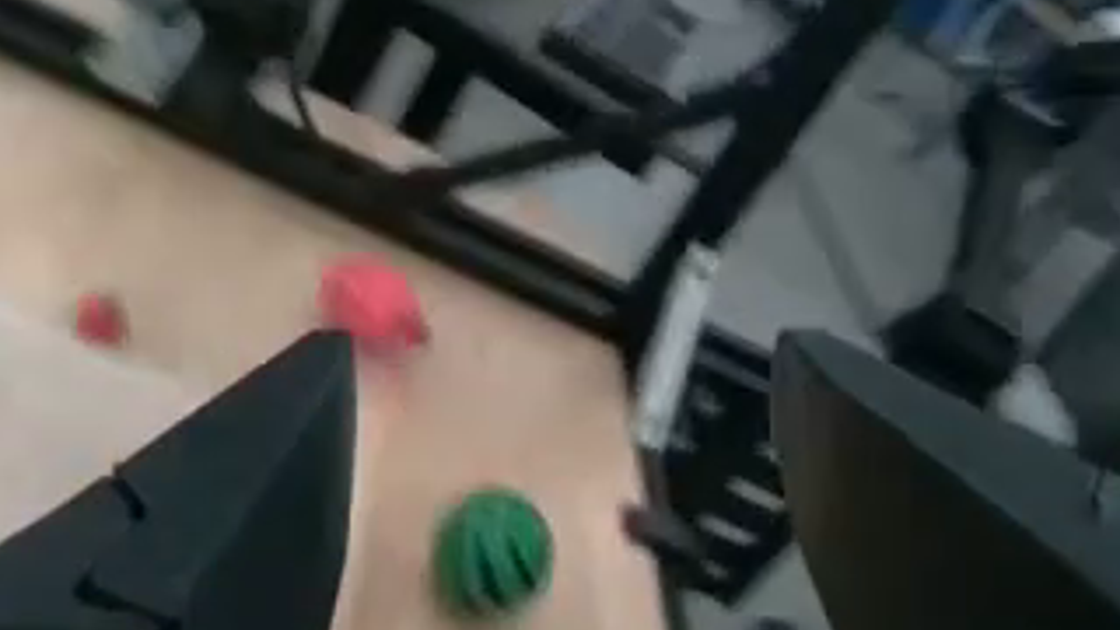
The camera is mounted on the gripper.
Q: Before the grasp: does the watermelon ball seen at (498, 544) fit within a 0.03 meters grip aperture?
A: No
